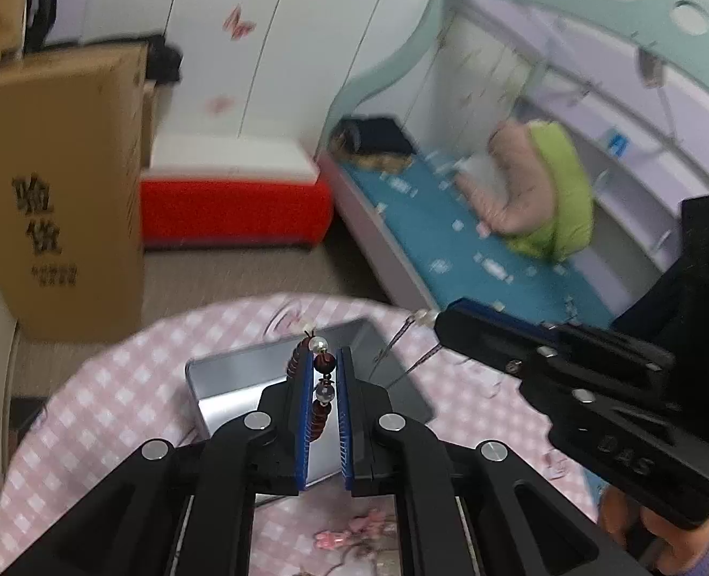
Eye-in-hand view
point (x=272, y=185) distance to camera - 115.7 centimeters
measured depth of point (x=217, y=458) - 6.3 centimeters
depth to point (x=549, y=313) - 110.2 centimeters
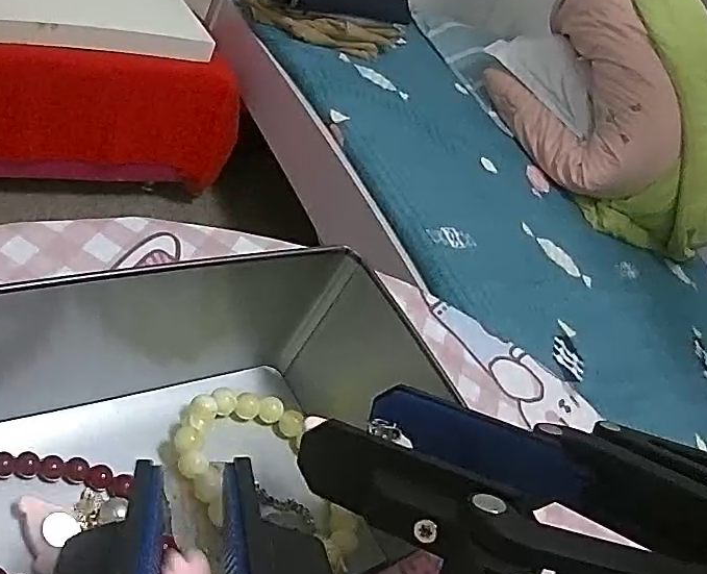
point (x=344, y=47) distance to camera - 132.3 centimeters
measured depth of point (x=493, y=217) - 113.5 centimeters
depth to point (x=638, y=27) - 131.8 centimeters
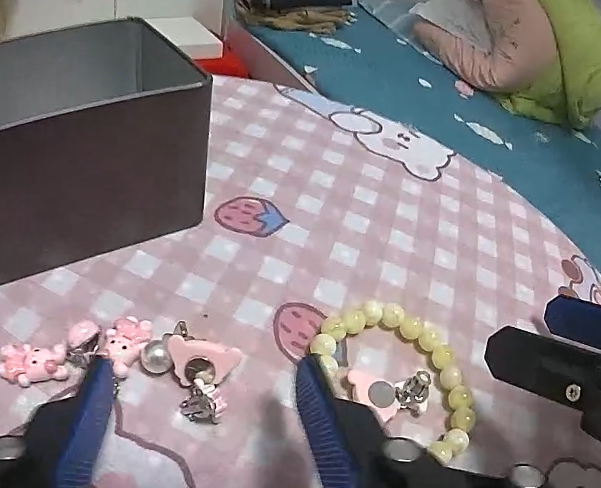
point (x=458, y=147) distance to camera - 94.5 centimeters
measured depth of point (x=553, y=286) - 21.9 centimeters
depth to point (x=240, y=106) - 27.7 centimeters
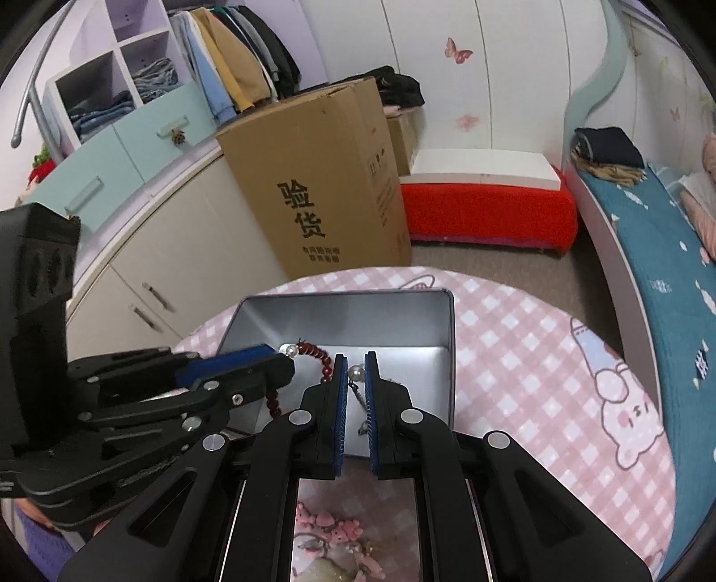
point (x=129, y=224) distance to camera - 56.8 centimeters
measured depth of point (x=323, y=322) - 19.7 centimeters
depth to point (x=560, y=303) - 90.0 centimeters
